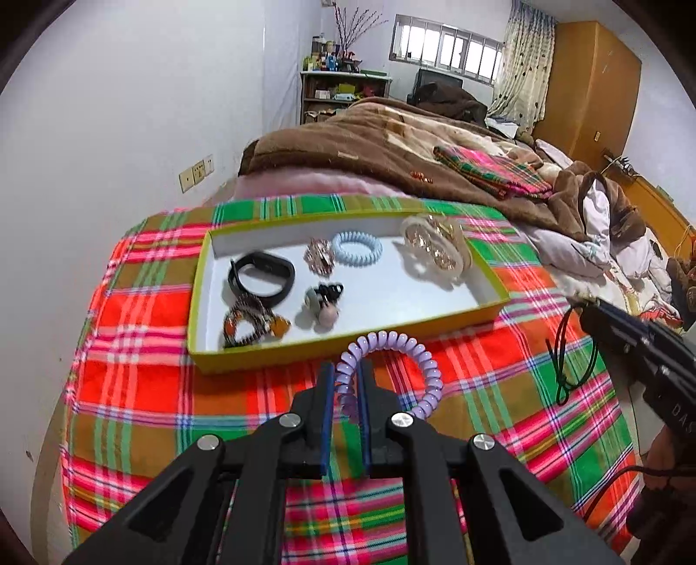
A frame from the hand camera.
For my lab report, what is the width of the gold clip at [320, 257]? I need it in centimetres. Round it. approximately 3 centimetres
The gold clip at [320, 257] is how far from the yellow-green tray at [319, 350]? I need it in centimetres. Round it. approximately 11 centimetres
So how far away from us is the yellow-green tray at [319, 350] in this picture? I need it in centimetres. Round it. approximately 19 centimetres
